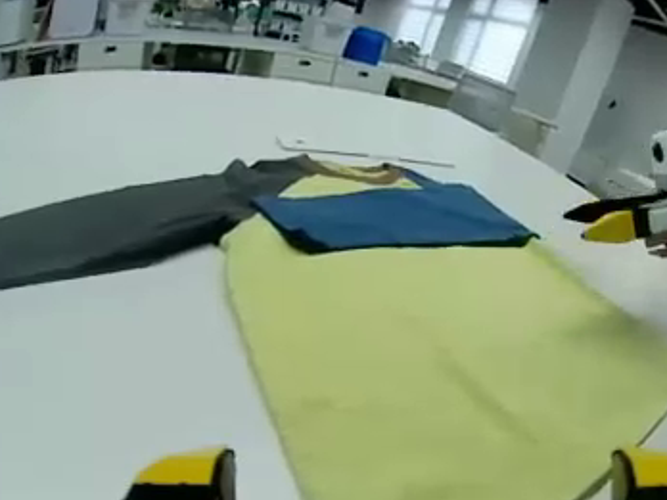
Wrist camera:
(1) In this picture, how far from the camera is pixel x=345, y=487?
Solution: 6.1 in
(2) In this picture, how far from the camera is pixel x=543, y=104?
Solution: 150.1 in
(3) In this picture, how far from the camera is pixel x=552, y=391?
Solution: 8.9 in
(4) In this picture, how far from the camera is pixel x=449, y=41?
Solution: 223.9 in
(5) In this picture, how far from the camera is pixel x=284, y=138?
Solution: 22.3 in
